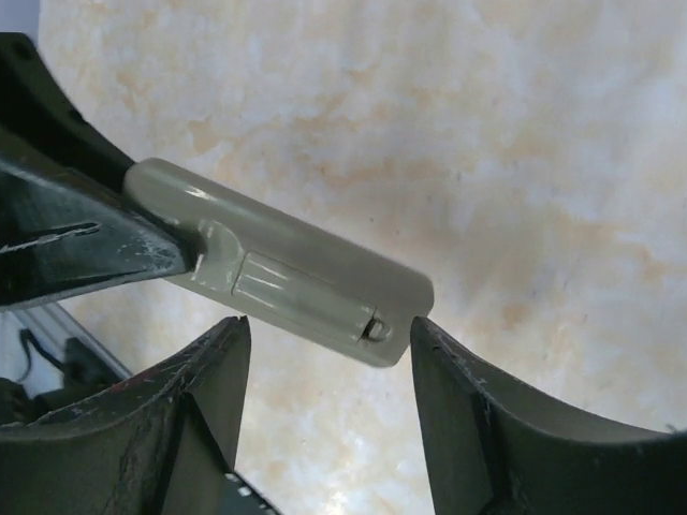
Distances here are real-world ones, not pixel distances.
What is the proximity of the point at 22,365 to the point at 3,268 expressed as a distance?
55.2cm

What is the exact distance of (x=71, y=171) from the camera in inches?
6.67

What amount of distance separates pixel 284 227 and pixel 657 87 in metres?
0.157

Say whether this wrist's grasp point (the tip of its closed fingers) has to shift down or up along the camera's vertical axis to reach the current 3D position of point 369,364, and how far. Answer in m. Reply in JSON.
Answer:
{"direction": "down", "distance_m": 0.023}

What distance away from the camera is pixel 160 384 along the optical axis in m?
0.088

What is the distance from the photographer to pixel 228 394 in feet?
0.382

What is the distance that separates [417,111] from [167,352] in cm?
30.1

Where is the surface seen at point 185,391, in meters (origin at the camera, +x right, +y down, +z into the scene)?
(-0.030, 0.025, 0.086)

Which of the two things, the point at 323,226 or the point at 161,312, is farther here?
the point at 161,312

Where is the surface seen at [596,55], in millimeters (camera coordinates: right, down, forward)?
(107, -85, 195)

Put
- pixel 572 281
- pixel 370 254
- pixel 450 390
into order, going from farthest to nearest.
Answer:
pixel 572 281
pixel 370 254
pixel 450 390

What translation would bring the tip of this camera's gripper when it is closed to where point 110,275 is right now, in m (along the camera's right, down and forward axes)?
(-0.085, -0.015, 0.028)

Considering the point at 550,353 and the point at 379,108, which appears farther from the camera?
the point at 379,108

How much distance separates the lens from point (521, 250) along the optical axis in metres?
0.220

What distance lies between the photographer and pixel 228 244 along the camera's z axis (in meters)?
0.176

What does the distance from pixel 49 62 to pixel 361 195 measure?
0.445 meters

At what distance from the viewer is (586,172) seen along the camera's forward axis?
20.1 centimetres

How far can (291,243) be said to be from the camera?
0.577 ft

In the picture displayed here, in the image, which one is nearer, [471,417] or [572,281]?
[471,417]

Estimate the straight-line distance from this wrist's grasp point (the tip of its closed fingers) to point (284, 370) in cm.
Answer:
18.6

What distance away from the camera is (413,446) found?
26.4cm

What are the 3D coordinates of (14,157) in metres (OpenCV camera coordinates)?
(-0.116, -0.035, 0.161)

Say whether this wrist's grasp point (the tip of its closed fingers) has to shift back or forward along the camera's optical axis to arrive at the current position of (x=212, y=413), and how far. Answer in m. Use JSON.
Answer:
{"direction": "back", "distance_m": 0.048}

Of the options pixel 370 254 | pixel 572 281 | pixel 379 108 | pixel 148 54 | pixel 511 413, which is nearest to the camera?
pixel 511 413

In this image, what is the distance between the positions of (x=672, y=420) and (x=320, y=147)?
0.735 feet

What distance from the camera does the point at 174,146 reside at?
14.89 inches

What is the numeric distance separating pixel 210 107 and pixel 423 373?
0.292 m
